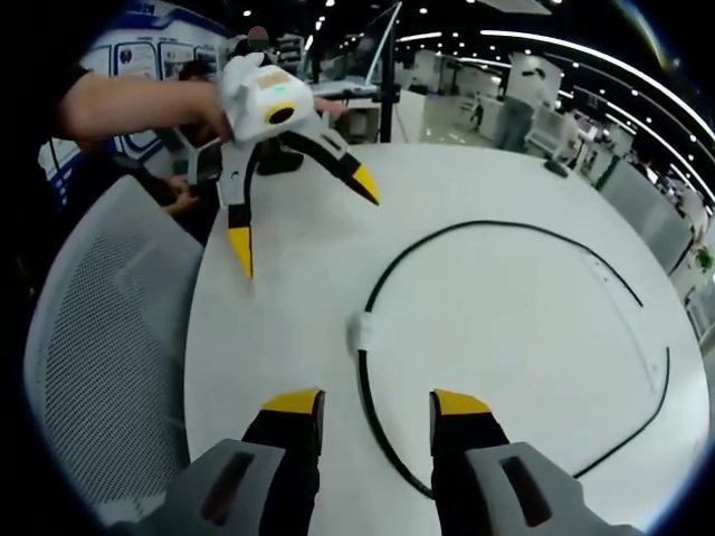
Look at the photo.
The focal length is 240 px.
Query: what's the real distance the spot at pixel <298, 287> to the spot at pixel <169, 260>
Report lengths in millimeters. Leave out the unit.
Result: 179
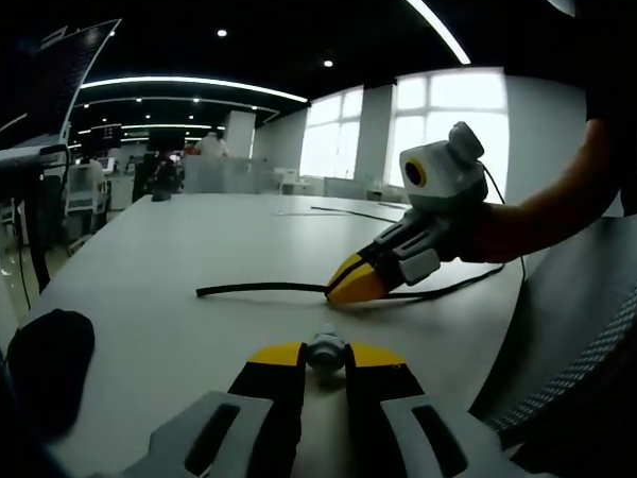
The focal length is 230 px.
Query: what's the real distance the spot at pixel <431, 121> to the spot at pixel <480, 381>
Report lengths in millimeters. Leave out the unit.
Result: 3248
